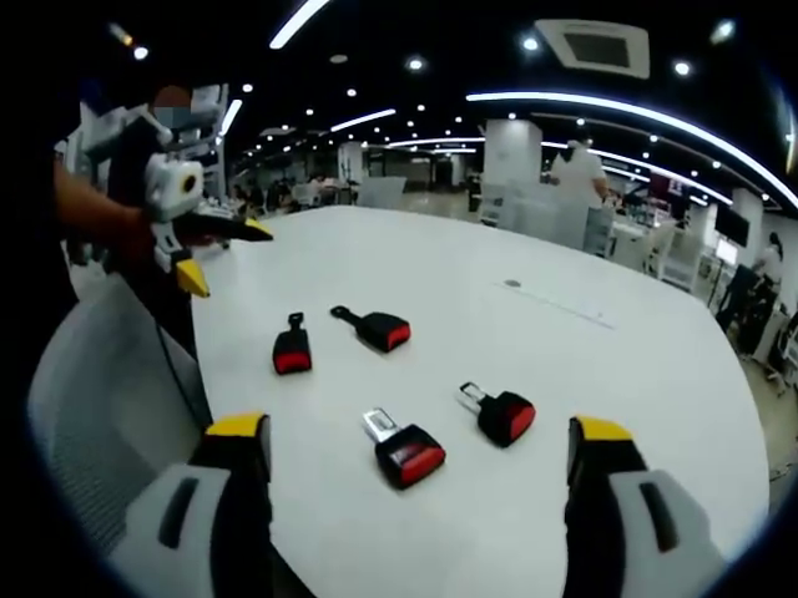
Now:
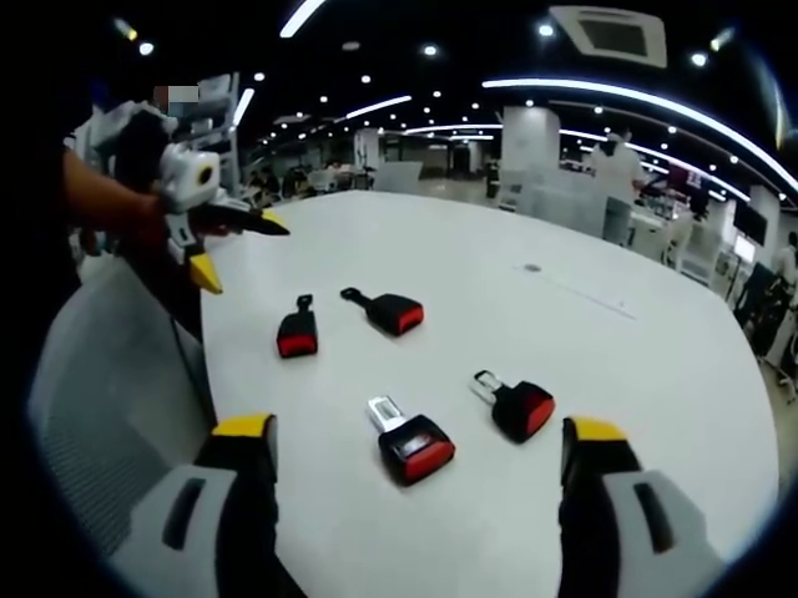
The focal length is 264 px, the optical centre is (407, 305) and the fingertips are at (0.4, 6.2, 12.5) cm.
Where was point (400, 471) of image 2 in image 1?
[396, 476]
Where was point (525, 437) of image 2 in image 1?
[509, 443]
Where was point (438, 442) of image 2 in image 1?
[430, 449]
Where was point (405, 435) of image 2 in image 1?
[399, 443]
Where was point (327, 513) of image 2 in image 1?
[329, 518]
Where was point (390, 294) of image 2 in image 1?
[379, 313]
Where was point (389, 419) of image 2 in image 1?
[383, 430]
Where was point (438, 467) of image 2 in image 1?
[430, 472]
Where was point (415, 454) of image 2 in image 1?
[410, 459]
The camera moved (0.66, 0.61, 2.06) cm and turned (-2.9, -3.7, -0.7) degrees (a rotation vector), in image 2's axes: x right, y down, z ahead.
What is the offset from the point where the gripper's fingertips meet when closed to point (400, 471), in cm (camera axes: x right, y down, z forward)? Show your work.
Match in image 1: (396, 476)
Lens distortion: too large to triangulate
Depth ≈ 17.3 cm
Right of the camera ≈ -0.5 cm
Down from the camera ≈ 12.7 cm
From the fingertips = (right, down, depth) - fingertips = (-0.5, 12.7, 17.3) - (0.4, 6.2, 12.5) = (-0.9, 6.5, 4.8) cm
Would the fingertips close on that exact spot? no
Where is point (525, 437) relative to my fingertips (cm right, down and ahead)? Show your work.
Match in image 1: (509, 443)
Lens distortion: too large to triangulate
Depth ≈ 19.5 cm
Right of the camera ≈ 10.4 cm
Down from the camera ≈ 11.7 cm
From the fingertips = (right, down, depth) - fingertips = (10.4, 11.7, 19.5) - (0.4, 6.2, 12.5) = (10.0, 5.5, 7.0) cm
Would the fingertips close on that exact spot? no
